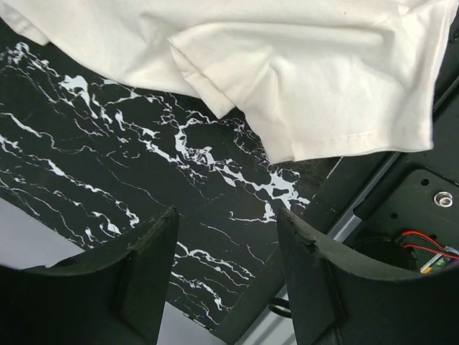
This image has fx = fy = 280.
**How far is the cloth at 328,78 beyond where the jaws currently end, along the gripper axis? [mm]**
132 mm

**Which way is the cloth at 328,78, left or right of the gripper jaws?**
right

